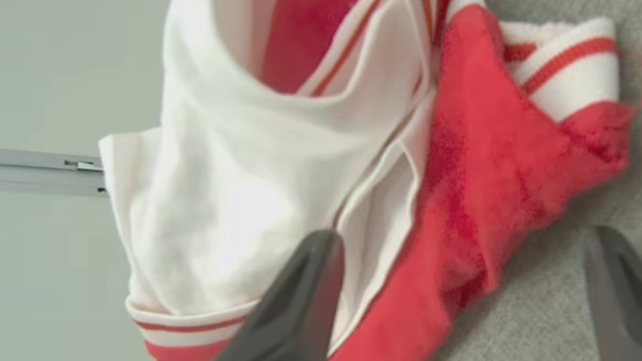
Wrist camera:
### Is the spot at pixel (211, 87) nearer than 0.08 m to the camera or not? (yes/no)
No.

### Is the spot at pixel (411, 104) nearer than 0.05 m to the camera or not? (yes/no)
No.

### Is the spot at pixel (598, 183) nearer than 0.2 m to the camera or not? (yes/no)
Yes.

